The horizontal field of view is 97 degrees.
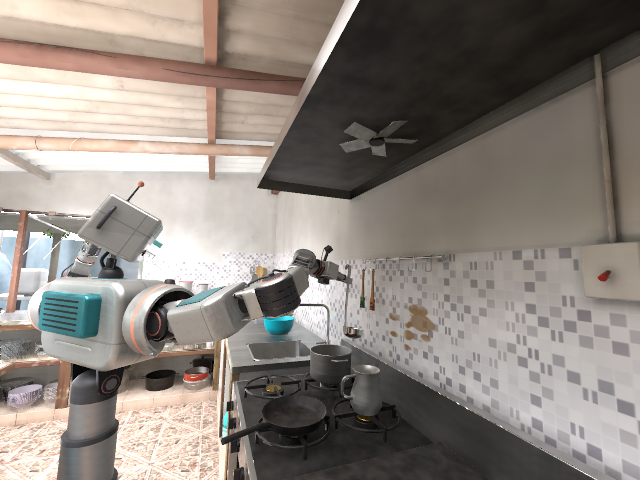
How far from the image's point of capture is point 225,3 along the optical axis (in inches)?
56.24

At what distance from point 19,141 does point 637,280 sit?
11.523 ft

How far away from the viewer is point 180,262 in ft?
11.966

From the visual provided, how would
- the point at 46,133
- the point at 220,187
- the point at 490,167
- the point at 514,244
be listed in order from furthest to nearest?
the point at 220,187, the point at 46,133, the point at 490,167, the point at 514,244

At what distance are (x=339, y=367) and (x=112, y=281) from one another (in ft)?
3.282

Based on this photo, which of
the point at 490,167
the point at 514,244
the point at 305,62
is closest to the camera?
the point at 514,244

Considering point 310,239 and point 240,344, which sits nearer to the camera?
point 240,344

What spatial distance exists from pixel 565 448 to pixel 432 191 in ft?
2.847

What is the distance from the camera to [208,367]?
3463 mm

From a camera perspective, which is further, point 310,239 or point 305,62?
point 310,239

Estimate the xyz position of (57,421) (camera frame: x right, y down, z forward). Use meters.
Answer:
(-2.425, 1.676, 2.602)

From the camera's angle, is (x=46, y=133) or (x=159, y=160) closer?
(x=46, y=133)

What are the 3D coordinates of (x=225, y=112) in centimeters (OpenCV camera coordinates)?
(-81.8, -110.3, 243.7)

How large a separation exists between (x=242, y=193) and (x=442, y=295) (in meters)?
3.444

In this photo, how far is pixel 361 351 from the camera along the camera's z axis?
147.1cm

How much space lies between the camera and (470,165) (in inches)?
39.36

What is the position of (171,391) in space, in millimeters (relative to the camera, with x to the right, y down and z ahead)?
(-1615, 1648, 3063)

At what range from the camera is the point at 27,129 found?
7.795ft

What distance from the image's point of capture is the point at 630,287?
1.881 ft

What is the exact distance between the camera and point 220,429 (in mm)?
2253

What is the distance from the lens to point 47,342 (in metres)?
0.904

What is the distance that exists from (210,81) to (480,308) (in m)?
1.827

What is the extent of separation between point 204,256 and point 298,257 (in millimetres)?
3148
